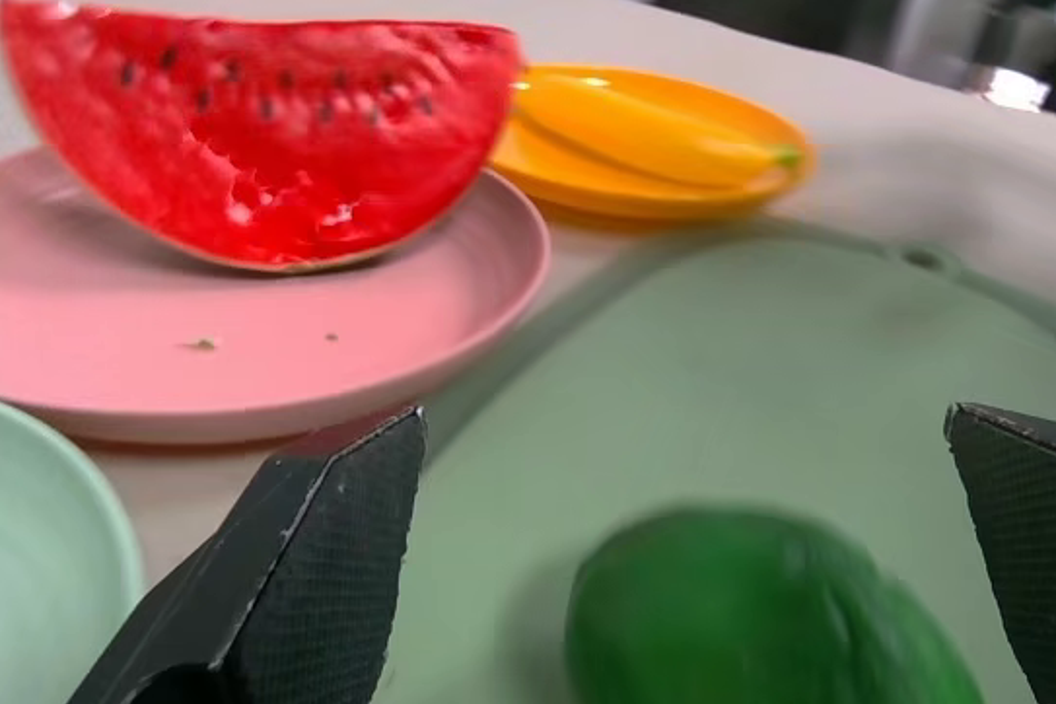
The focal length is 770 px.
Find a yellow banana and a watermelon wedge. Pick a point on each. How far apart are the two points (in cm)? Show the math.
Yellow banana: at (654, 139), depth ≈ 37.8 cm
Watermelon wedge: at (292, 146), depth ≈ 24.9 cm
Gap across the image ≈ 13.0 cm
Depth gap = 37.8 − 24.9 = 12.9 cm
Total distance = √(gap across the image² + depth gap²) = √(13.0² + 12.9²) = 18.3 cm
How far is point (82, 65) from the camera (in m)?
0.224
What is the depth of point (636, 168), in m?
0.364
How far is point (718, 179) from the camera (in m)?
0.361
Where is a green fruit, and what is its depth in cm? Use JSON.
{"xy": [767, 683], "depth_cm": 10.4}
